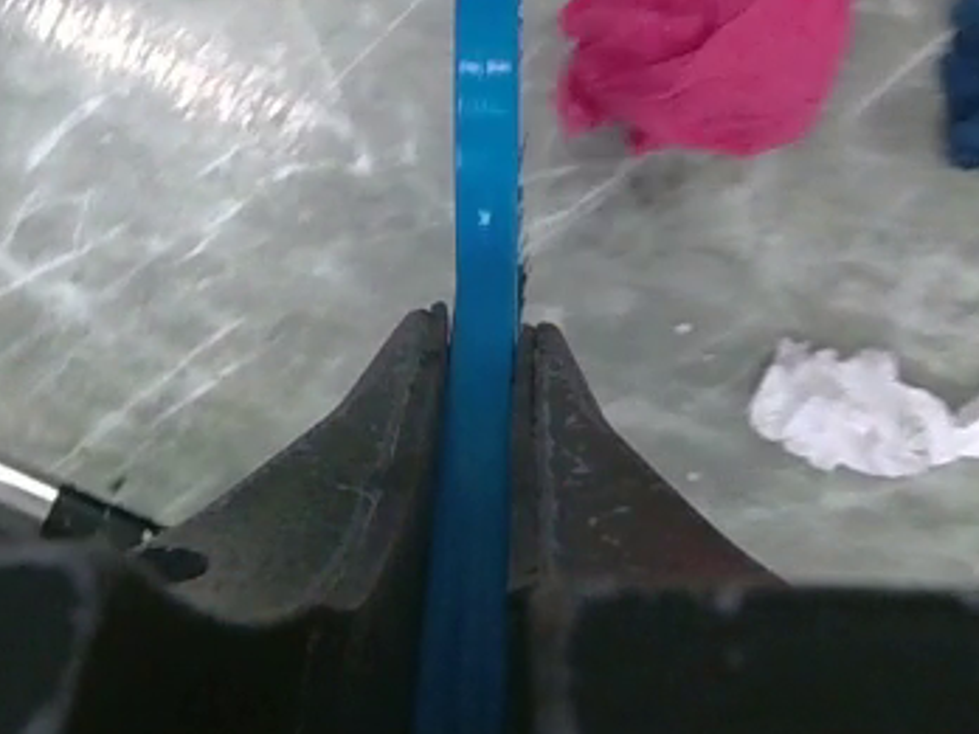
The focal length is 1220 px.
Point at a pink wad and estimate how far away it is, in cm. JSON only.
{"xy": [707, 32], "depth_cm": 26.4}
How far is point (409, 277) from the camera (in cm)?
31.4
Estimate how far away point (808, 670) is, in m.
0.034
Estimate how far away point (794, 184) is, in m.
0.312
